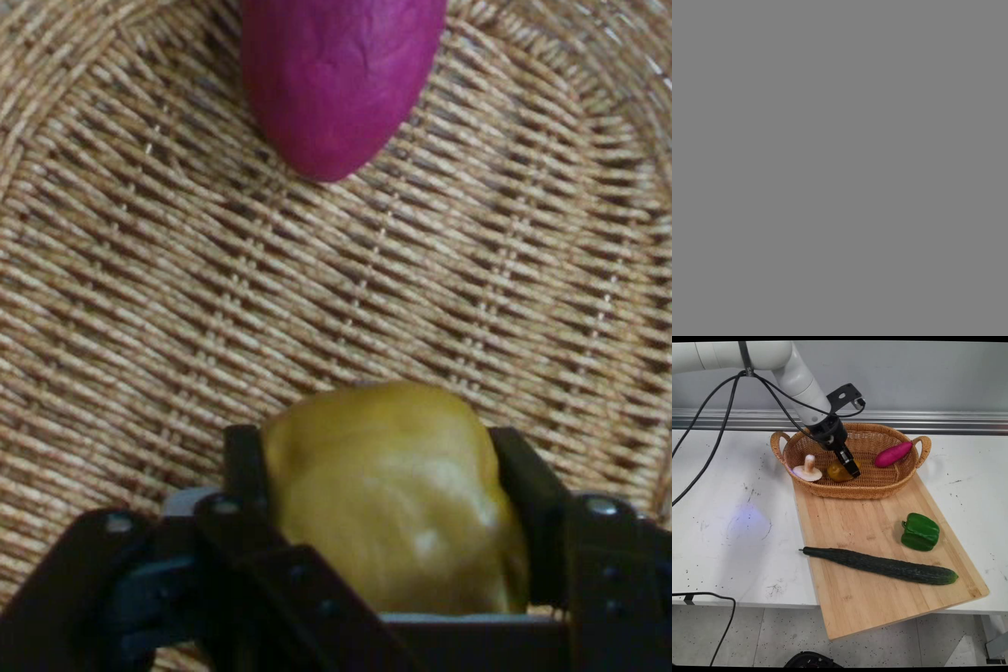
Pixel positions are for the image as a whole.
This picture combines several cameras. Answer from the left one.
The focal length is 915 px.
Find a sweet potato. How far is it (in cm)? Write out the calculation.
Position in the image: (343, 43)
Endpoints: (241, 63), (431, 63)
Size in pixels = 431 - 241 = 190 px
True size ≈ 4.2 cm
Depth = focal length · true size / size in pixels = 915 · 4.2 / 190 = 20.2 cm
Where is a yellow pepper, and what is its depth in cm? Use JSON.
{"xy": [396, 493], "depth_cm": 14.6}
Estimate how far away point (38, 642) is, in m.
0.104
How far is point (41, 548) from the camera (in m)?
0.213
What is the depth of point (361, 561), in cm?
14.3
